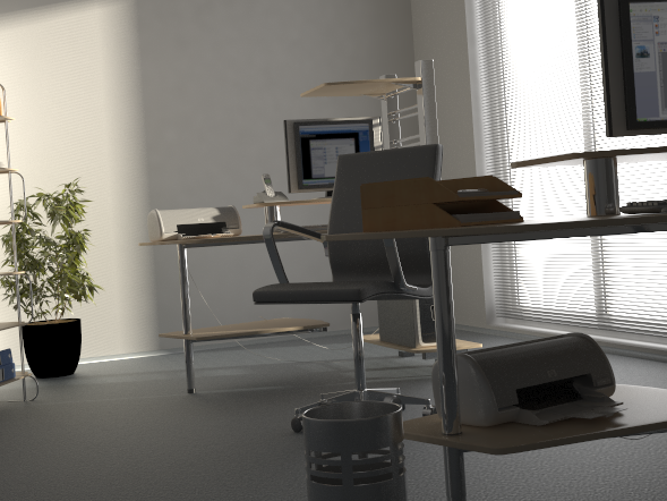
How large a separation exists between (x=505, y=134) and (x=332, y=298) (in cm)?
302

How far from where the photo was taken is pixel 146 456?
11.5 ft

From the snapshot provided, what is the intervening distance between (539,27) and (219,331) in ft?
8.40

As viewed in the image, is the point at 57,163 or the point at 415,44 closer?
the point at 57,163

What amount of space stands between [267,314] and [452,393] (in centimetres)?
462

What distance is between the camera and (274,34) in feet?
22.2

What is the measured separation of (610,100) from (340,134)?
8.93 ft

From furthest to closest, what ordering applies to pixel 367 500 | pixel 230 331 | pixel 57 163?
pixel 57 163 > pixel 230 331 > pixel 367 500

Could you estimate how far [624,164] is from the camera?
5250mm

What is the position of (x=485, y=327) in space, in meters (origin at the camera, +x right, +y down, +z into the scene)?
(0.97, 0.49, 6.44)

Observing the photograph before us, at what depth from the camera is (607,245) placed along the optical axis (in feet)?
17.9

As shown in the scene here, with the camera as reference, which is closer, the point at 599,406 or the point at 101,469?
the point at 599,406

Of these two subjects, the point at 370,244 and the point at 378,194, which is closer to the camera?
the point at 378,194

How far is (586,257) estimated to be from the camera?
17.8 feet

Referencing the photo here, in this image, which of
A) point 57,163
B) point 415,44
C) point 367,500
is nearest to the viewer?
point 367,500

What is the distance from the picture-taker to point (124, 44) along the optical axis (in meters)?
6.42

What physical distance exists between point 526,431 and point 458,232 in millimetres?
486

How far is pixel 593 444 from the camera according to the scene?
320cm

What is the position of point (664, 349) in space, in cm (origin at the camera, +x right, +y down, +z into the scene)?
(159, 48, 480)

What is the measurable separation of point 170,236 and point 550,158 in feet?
9.06

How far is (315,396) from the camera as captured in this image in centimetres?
450

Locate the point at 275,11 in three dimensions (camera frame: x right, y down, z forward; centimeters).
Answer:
(-39, -162, 677)

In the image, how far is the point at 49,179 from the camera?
6.27m
